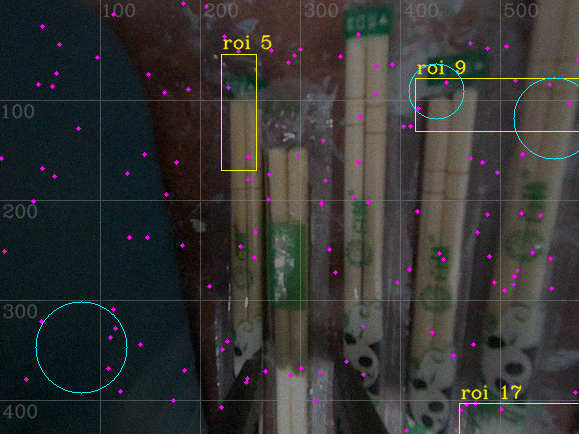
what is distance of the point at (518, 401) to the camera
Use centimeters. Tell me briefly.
8.3 cm from the camera.
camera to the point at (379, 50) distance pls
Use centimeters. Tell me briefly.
Depth: 7.2 cm.
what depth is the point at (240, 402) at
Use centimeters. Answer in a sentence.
I'd say 7.8 cm.
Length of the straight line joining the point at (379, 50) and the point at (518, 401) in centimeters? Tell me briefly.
Around 9.4 cm.
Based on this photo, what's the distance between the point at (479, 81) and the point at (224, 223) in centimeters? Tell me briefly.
Approximately 8.2 cm.
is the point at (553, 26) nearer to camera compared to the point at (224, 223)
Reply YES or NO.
YES
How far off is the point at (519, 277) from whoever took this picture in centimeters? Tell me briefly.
Maybe 7.5 cm.
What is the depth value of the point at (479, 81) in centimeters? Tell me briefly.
6.8 cm from the camera.
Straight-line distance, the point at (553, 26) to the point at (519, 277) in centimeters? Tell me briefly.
Somewhere around 5.3 cm.
